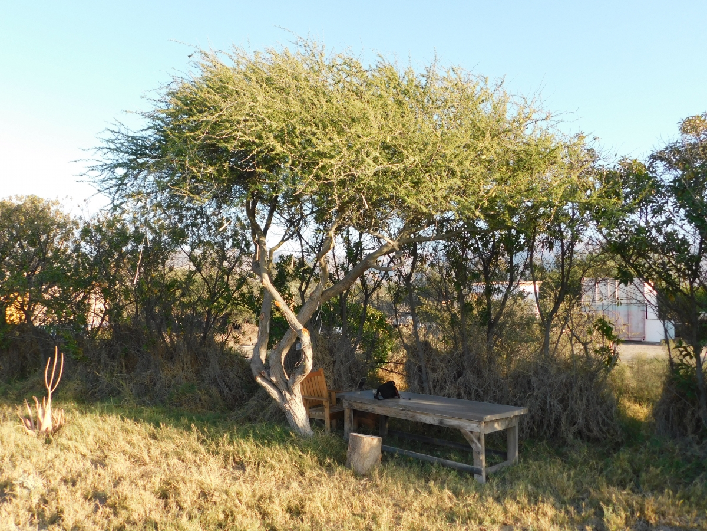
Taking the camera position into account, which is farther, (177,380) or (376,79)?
(177,380)

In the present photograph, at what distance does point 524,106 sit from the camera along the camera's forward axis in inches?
283

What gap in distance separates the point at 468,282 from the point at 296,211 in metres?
2.86

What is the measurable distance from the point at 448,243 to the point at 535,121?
2344 mm

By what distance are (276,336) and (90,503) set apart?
5127 mm

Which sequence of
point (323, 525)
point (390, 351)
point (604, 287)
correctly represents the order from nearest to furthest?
point (323, 525)
point (604, 287)
point (390, 351)

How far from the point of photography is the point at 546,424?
24.2 ft

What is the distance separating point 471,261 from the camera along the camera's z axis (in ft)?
28.8

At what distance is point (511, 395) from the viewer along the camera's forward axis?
775 centimetres

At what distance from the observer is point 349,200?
7.09 meters

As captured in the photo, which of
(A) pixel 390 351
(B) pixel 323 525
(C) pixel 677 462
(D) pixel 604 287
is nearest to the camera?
(B) pixel 323 525

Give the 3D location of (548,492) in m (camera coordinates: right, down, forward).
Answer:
(1.91, 2.21, 5.57)

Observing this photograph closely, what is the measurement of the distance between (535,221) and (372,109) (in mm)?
2400

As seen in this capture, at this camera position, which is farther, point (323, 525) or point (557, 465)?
point (557, 465)

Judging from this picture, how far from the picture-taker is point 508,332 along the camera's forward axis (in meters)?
8.57

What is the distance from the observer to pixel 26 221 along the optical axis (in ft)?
38.8

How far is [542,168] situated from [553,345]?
2.69m

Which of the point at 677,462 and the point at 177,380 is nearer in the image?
the point at 677,462

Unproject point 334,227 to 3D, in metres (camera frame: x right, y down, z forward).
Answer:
(-0.23, -0.45, 6.83)

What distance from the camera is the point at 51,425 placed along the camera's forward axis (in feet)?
25.9

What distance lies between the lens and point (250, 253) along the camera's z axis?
1062cm

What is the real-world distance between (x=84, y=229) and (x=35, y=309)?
1.99m

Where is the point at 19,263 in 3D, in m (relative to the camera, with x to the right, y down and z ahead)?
(-6.62, -0.04, 11.34)
